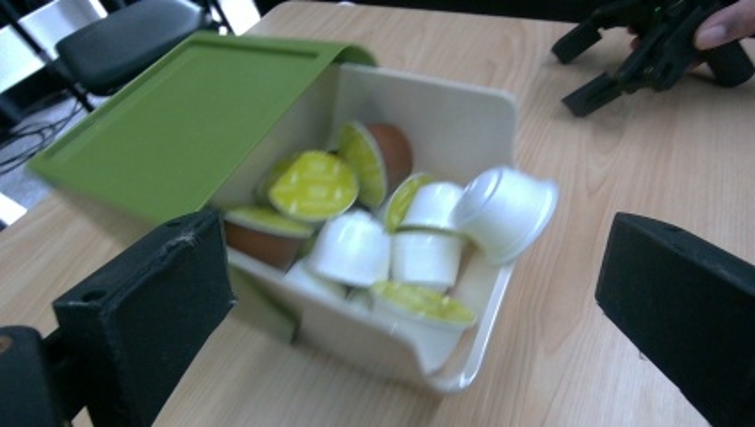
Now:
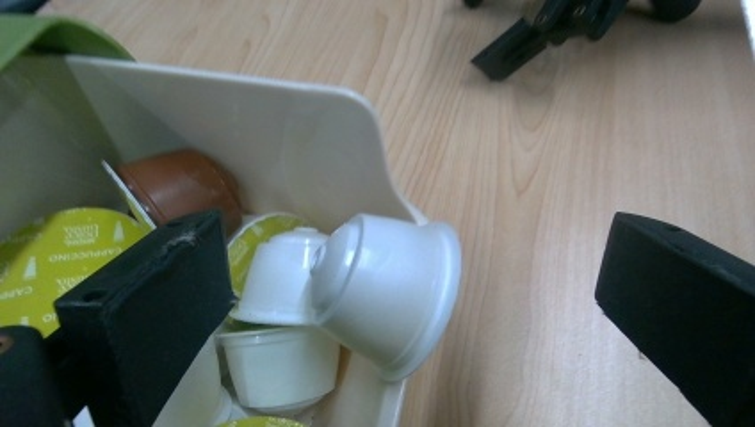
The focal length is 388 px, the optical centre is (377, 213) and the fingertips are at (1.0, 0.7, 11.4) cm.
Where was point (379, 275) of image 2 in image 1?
[507, 200]
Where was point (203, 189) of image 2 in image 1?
[397, 145]
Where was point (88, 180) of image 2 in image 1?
[313, 137]
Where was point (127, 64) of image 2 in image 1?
[373, 70]
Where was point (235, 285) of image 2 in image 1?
[398, 213]
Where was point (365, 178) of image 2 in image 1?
[497, 152]
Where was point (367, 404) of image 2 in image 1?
[483, 284]
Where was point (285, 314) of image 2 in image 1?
[439, 222]
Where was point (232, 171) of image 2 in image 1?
[409, 141]
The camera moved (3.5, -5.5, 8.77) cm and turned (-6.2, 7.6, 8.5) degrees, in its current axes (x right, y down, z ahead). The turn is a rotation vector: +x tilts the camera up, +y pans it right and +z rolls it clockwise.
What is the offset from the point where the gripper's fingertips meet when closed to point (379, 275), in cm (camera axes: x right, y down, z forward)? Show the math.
Same point in image 1: (507, 200)
Lens distortion: small
Without the rotation = (507, 200) rotated by (6.2, -7.6, -8.5) degrees = (447, 144)
Disparity in y = 144 - 275 = -131 px
Pixels from centre = 144 - 213 = -69 px
Depth = (focal length * move down - pixels from centre * move ahead) / disparity = (388 * (-5.5) - (-69) * 8.77) / (-131) = (-2134 - (-605.13)) / (-131) = -1528.87 / (-131) = 11.7 cm
Right of the camera = (x - centre x) * depth / focal length = (379 - 377) * 11.7 / 388 = 0.1 cm
Down from the camera = (y - centre y) * depth / focal length = (275 - 213) * 11.7 / 388 = 1.9 cm
From the fingertips = (right, down, depth) - fingertips = (0.1, 1.9, 11.7) - (1.0, 0.7, 11.4) = (-0.9, 1.2, 0.3) cm
Between the fingers? maybe
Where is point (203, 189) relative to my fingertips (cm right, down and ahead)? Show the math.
Same point in image 1: (397, 145)
Lens distortion: small
Without the rotation = (397, 145) rotated by (6.2, -7.6, -8.5) degrees = (332, 102)
Disparity in x = 332 - 203 = 129 px
Pixels from centre = 332 - 377 = -45 px
Depth = (focal length * move right - pixels from centre * move ahead) / disparity = (388 * 3.5 - (-45) * 8.77) / 129 = (1358 - (-394.65)) / 129 = 1752.65 / 129 = 13.6 cm
Right of the camera = (x - centre x) * depth / focal length = (203 - 377) * 13.6 / 388 = -6.1 cm
Down from the camera = (y - centre y) * depth / focal length = (189 - 213) * 13.6 / 388 = -0.8 cm
From the fingertips = (right, down, depth) - fingertips = (-6.1, -0.8, 13.6) - (1.0, 0.7, 11.4) = (-7.1, -1.5, 2.2) cm
Between the fingers? no
